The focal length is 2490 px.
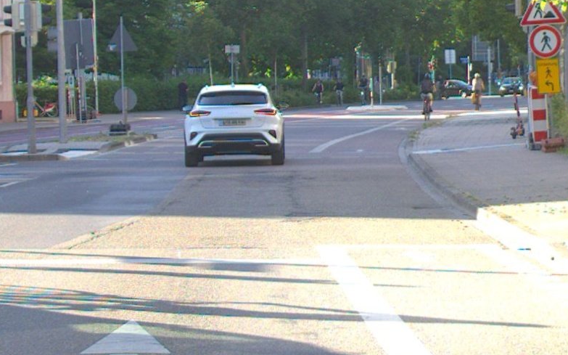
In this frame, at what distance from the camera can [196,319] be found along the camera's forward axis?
16609 millimetres

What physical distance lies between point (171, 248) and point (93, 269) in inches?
122

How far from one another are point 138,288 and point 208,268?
181 centimetres

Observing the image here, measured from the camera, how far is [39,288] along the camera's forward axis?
63.1ft

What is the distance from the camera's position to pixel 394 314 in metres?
16.9

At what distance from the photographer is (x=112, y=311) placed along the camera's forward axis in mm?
17116

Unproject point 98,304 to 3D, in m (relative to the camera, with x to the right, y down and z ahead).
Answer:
(-1.32, 0.90, 17.79)

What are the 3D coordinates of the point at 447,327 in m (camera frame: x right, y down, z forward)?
(1.06, 0.96, 16.07)

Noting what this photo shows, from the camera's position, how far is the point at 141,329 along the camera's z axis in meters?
16.0

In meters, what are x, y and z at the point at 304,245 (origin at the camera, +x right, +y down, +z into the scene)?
(0.20, 0.66, 24.31)

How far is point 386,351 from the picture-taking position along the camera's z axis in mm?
14535

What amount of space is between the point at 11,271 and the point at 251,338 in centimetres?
585

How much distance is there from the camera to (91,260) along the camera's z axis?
2174 cm

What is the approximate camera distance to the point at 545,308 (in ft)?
56.7

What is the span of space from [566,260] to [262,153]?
75.2 feet

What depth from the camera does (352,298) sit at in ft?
59.9
